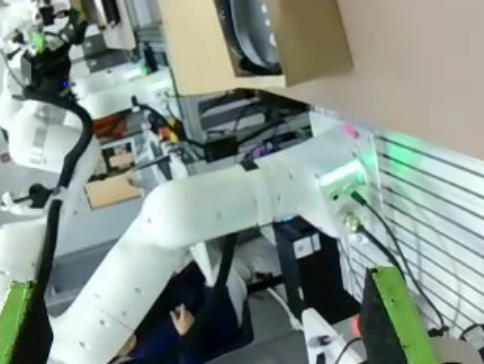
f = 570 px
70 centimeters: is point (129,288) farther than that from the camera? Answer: Yes
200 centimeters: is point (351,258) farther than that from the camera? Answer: No
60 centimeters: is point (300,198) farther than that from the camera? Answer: Yes
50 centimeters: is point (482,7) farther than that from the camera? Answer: No
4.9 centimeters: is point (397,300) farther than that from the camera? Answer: Yes
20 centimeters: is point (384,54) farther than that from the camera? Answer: Yes
